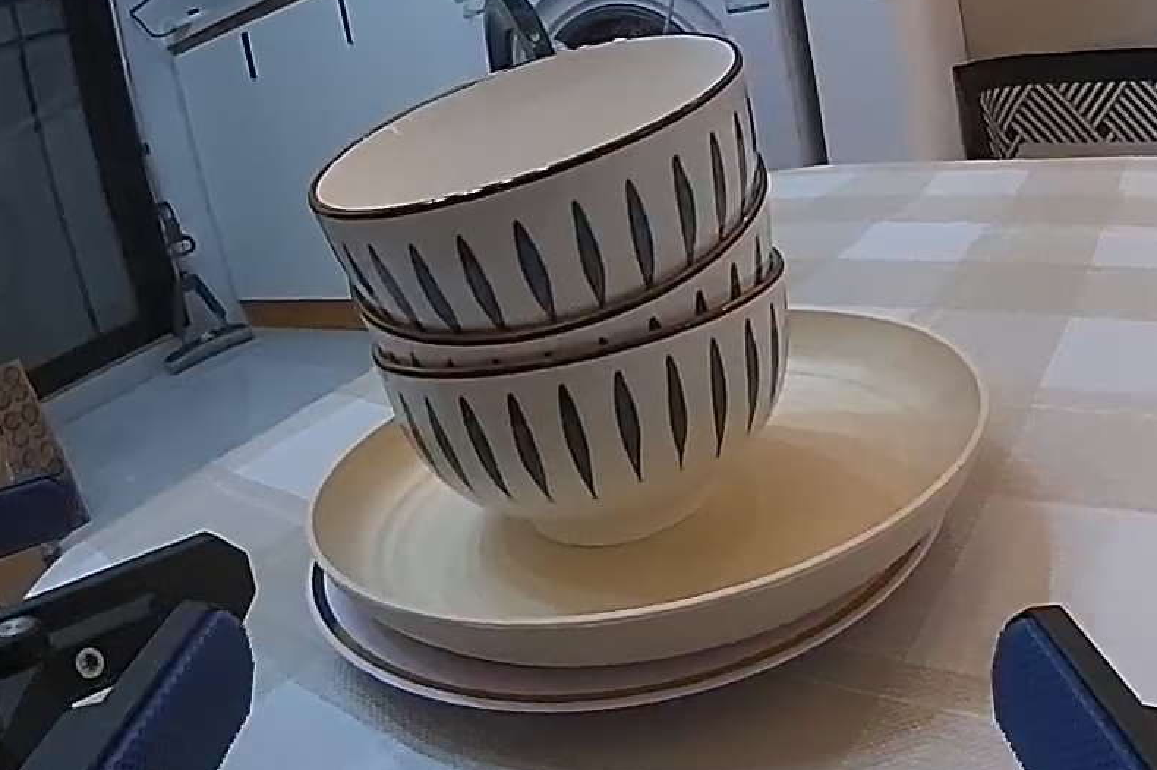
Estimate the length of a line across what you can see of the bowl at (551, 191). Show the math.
Real span ≈ 9.9 cm
Opposite edges: (338, 260), (754, 131)
Span in pixels = √((754 - 338)² + (260 - 131)²) = 436 px
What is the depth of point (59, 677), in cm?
11.1
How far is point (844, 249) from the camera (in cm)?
50.5
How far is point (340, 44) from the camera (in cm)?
184.3
